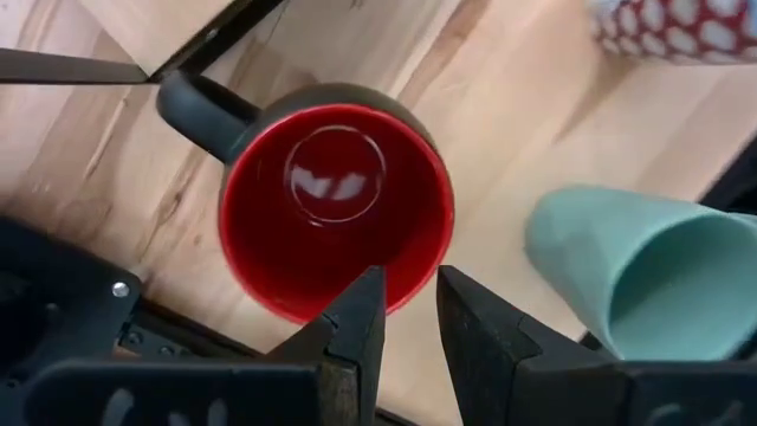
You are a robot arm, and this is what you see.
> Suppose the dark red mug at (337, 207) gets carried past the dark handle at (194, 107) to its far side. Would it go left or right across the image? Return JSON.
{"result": "left"}
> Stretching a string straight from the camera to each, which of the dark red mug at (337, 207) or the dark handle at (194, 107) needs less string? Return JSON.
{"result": "the dark handle"}
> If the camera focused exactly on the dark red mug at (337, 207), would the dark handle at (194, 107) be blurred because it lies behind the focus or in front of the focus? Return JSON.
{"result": "in front of the focus"}
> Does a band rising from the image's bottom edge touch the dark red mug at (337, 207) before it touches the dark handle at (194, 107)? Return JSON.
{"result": "yes"}
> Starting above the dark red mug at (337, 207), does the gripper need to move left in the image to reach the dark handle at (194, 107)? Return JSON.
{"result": "yes"}
